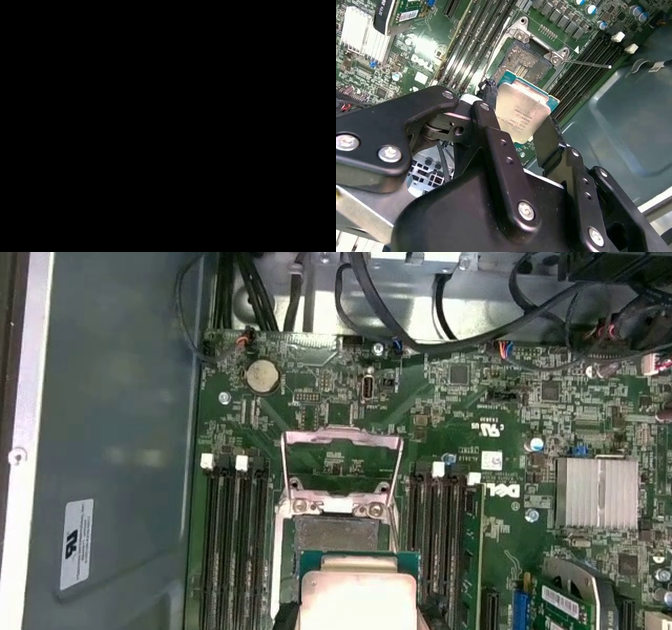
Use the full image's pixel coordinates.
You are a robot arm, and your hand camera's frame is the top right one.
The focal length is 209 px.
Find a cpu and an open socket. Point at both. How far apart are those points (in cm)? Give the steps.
Cpu: at (524, 113), depth: about 15.3 cm
Open socket: at (527, 58), depth: about 23.0 cm
Offset across the image: about 6.6 cm
Depth offset = 23.0 - 15.3 = 7.7 cm
Straight-line distance = sqrt(offset across the image^2 + depth offset^2) = sqrt(6.6^2 + 7.7^2) = 10.1 cm
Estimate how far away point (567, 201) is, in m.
0.086
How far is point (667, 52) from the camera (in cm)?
18.8
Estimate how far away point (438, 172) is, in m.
0.320
